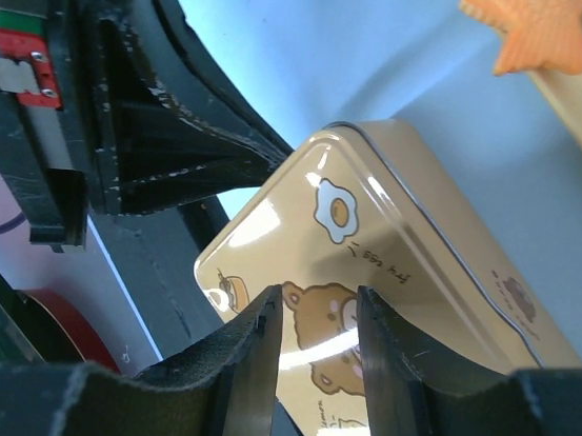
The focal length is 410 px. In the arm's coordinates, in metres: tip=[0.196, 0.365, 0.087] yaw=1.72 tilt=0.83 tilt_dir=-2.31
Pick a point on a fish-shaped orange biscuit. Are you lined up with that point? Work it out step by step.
Fish-shaped orange biscuit: pixel (539, 22)
Where the gripper would land if lowered vertically: (336, 283)
Gap right in the picture: about 0.055 m
Gap up in the picture: about 0.090 m
Picture right, in the arm's axes = (cos(yaw), sin(yaw)) = (cos(1.72), sin(1.72)) = (-0.149, 0.989)
Picture up, in the arm's axes = (-sin(yaw), cos(yaw)) = (-0.989, -0.149)
Move = gap right * picture right + gap up * picture up = 0.055 * (-0.149, 0.989) + 0.090 * (-0.989, -0.149) = (-0.097, 0.041) m
Goal = tip + move = (0.196, 0.365) + (-0.097, 0.041) = (0.099, 0.406) m
Length of the move = sqrt((-0.097)^2 + 0.041^2) = 0.105 m
Lined up (within 0.02 m)? 0.105 >= 0.02, so no
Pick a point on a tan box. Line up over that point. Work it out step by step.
Tan box: pixel (361, 207)
Where the gripper would land if lowered vertically: (336, 283)
Gap right in the picture: about 0.011 m
Gap up in the picture: about 0.031 m
Picture right, in the arm's axes = (cos(yaw), sin(yaw)) = (cos(1.72), sin(1.72)) = (-0.149, 0.989)
Picture up, in the arm's axes = (-sin(yaw), cos(yaw)) = (-0.989, -0.149)
Move = gap right * picture right + gap up * picture up = 0.011 * (-0.149, 0.989) + 0.031 * (-0.989, -0.149) = (-0.032, 0.006) m
Goal = tip + move = (0.196, 0.365) + (-0.032, 0.006) = (0.164, 0.371) m
Length of the move = sqrt((-0.032)^2 + 0.006^2) = 0.033 m
Lined up already (within 0.02 m)? 0.033 >= 0.02, so no
